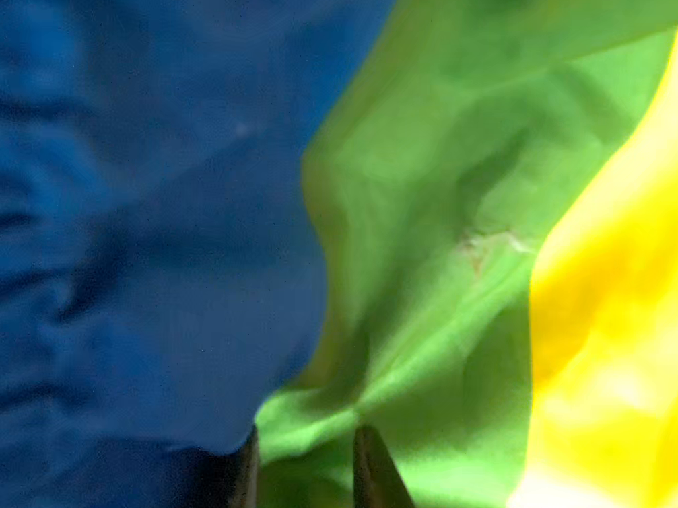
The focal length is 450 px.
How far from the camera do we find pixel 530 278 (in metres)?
0.10

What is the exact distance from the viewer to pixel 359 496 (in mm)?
88

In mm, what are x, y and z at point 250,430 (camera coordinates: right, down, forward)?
(-17, 31, 90)

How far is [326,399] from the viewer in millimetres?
94

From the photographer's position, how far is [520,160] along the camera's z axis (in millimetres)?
84

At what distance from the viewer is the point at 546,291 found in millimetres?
108

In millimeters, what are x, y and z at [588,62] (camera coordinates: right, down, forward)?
(42, -31, 78)

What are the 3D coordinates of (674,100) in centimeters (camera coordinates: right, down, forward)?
(6.2, -2.7, 8.7)

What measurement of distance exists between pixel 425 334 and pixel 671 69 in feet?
0.21

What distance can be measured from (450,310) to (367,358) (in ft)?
0.07

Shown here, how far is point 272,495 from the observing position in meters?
0.10

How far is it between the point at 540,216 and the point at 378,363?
0.04 metres

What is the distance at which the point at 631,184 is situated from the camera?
96mm

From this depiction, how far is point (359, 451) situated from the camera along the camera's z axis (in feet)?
0.30

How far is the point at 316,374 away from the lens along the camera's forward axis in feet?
0.30

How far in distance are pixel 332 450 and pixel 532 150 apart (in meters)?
0.07
